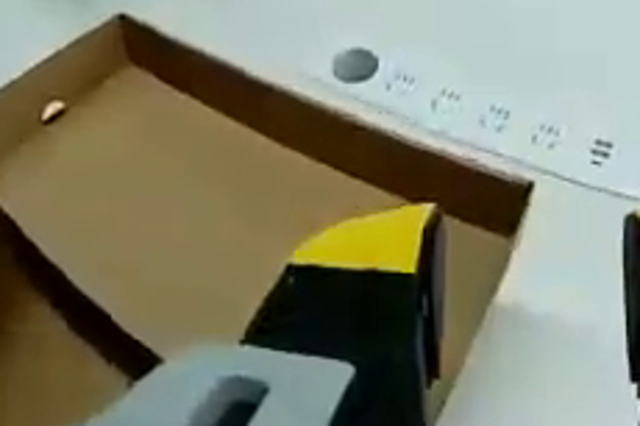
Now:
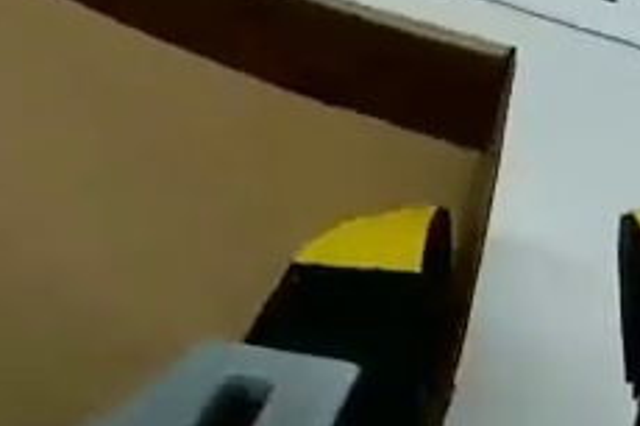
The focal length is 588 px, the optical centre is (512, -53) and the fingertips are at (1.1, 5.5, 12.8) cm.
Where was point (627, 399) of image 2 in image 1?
[632, 401]
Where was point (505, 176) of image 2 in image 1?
[516, 262]
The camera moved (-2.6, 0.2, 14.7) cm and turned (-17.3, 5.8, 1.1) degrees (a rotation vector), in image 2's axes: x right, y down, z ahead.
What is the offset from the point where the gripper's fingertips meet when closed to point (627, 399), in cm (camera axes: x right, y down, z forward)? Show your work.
Match in image 1: (632, 401)
Lens distortion: too large to triangulate
Depth by eye ≈ 16.5 cm
Right of the camera ≈ 4.2 cm
Down from the camera ≈ 16.6 cm
From the fingertips = (right, down, depth) - fingertips = (4.2, 16.6, 16.5) - (1.1, 5.5, 12.8) = (3.1, 11.1, 3.7) cm
Would the fingertips close on that exact spot? no
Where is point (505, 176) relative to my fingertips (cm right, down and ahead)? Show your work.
Match in image 1: (516, 262)
Lens distortion: too large to triangulate
Depth by eye ≈ 22.2 cm
Right of the camera ≈ -0.3 cm
Down from the camera ≈ 9.1 cm
From the fingertips = (right, down, depth) - fingertips = (-0.3, 9.1, 22.2) - (1.1, 5.5, 12.8) = (-1.4, 3.6, 9.4) cm
Would the fingertips close on that exact spot? no
